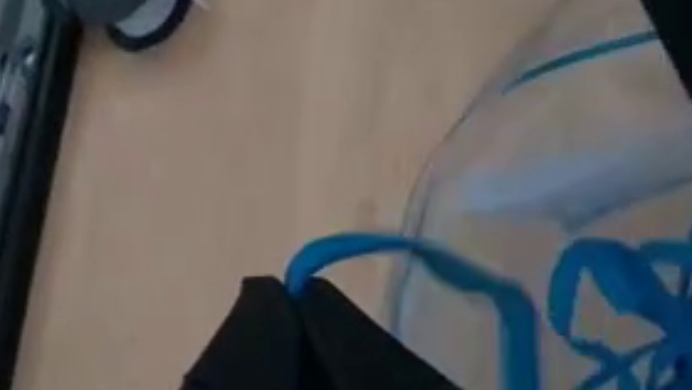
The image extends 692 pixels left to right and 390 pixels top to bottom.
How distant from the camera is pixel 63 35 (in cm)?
48.5

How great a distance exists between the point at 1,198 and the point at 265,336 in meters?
0.419

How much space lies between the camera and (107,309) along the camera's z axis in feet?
1.372

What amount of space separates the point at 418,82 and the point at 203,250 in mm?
135

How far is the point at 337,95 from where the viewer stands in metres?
0.399

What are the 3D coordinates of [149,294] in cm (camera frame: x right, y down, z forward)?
(-10.3, 5.2, 41.0)

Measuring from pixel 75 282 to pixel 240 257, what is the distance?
0.109 meters

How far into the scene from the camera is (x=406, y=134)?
14.83 inches

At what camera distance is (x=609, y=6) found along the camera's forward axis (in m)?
0.356

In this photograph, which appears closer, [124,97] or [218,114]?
[218,114]

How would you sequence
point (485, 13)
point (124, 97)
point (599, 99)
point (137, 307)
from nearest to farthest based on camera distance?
point (599, 99)
point (485, 13)
point (137, 307)
point (124, 97)

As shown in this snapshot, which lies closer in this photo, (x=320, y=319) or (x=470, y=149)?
(x=320, y=319)

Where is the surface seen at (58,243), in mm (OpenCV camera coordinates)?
(-168, 28, 450)

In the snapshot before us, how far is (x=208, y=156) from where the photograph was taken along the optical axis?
422 mm

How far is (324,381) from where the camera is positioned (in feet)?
0.270

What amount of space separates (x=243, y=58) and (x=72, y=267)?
0.152 meters

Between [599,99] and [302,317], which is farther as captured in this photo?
[599,99]

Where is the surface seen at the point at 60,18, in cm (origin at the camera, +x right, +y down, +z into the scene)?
(-18.1, -11.2, 48.4)

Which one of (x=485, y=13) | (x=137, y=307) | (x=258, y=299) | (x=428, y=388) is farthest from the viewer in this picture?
(x=137, y=307)

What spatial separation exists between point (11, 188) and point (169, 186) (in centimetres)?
10.7

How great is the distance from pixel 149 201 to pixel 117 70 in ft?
0.315

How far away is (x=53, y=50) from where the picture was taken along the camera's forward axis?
481 mm

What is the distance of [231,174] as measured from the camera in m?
0.412
